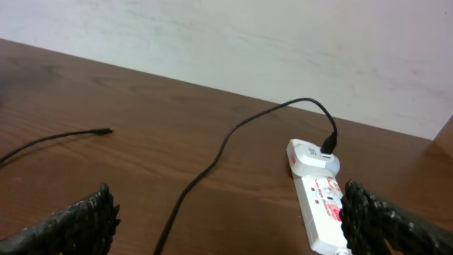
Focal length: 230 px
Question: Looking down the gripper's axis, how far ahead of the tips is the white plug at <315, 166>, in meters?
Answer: Around 0.213m forward.

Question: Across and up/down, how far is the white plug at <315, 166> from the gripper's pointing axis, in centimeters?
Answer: The alignment correction needed for the white plug at <315, 166> in the gripper's frame is 13.3cm right and 12.3cm down.

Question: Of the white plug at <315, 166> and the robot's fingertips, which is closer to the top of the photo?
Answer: The white plug at <315, 166> is nearer the top of the photo than the robot's fingertips.

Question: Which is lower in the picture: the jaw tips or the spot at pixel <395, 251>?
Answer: In the picture, the spot at pixel <395, 251> appears lower than the jaw tips.

